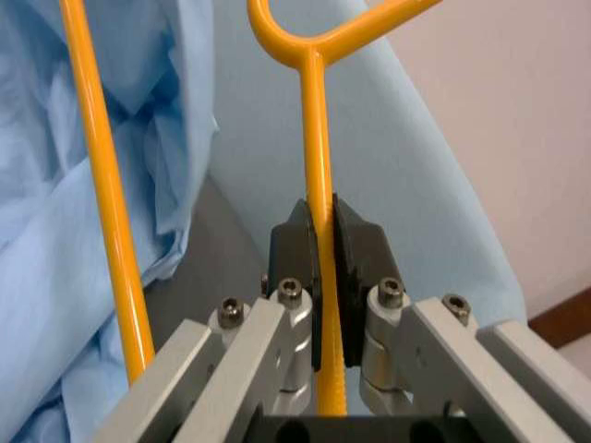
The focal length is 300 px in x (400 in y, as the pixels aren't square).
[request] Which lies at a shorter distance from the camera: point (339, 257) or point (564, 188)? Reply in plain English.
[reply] Point (339, 257) is nearer the lens.
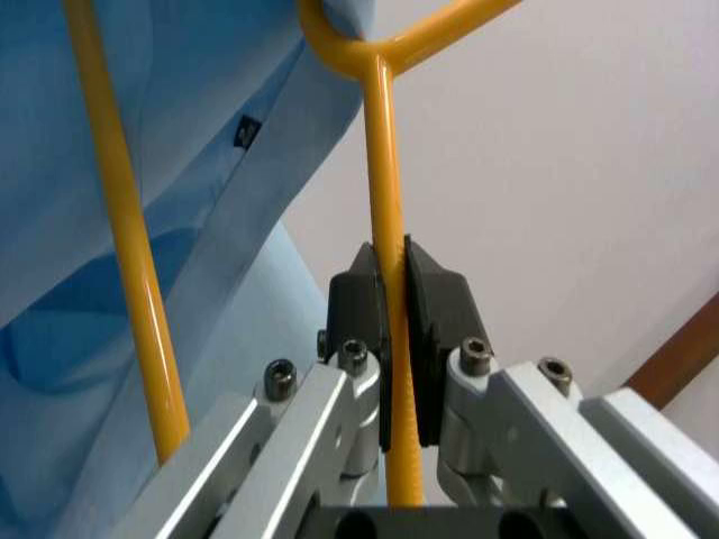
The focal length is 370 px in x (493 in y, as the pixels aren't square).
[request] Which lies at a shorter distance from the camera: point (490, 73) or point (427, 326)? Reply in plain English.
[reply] Point (427, 326) is nearer the lens.
